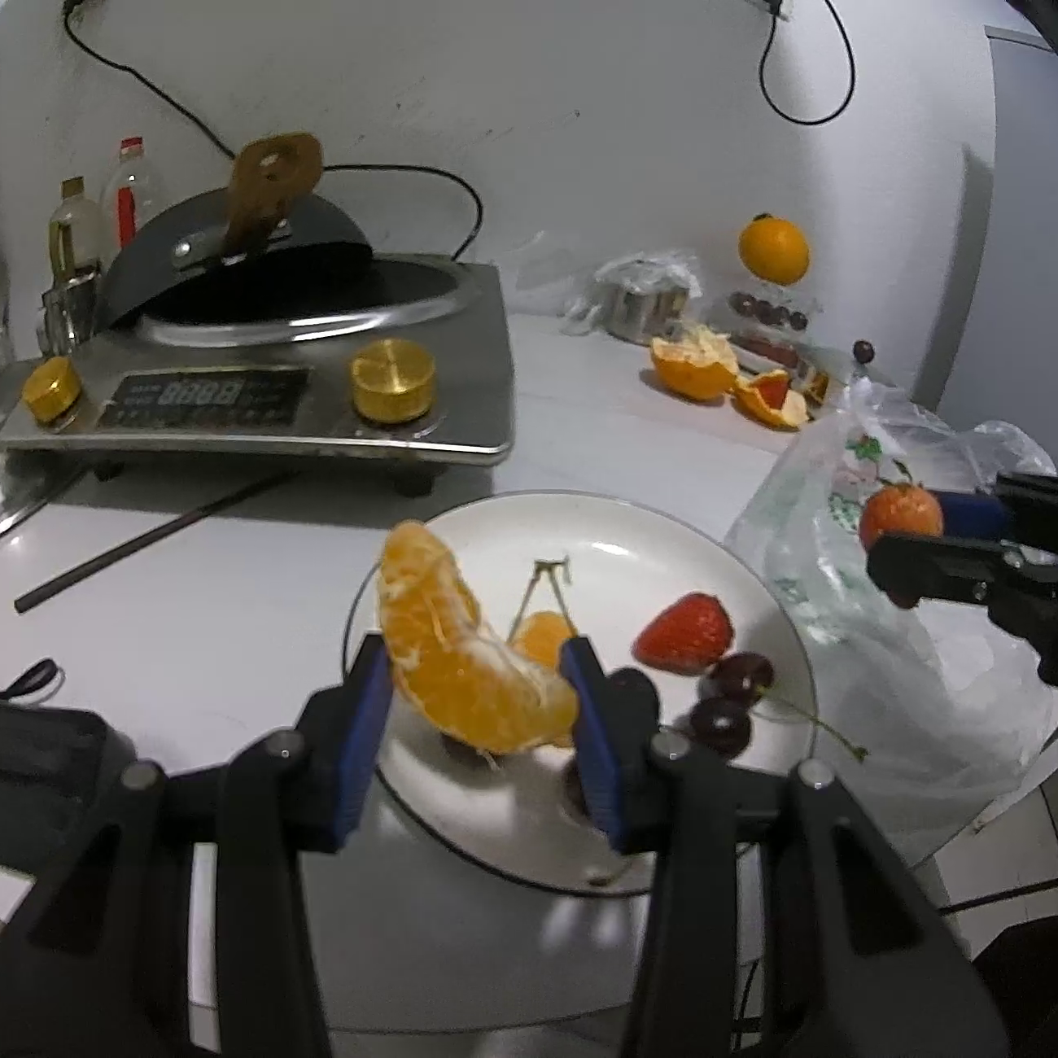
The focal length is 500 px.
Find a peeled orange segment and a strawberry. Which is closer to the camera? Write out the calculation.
Peeled orange segment: pixel (456, 652), depth ≈ 10.8 cm
Strawberry: pixel (684, 636), depth ≈ 18.1 cm
Compare the depths: 10.8 < 18.1
Answer: peeled orange segment
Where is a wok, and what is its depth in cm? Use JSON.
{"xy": [322, 279], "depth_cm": 33.6}
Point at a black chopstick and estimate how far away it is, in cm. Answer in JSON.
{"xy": [150, 538], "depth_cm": 23.9}
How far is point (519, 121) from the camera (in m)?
0.475
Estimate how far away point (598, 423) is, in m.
0.386
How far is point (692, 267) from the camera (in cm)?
51.7
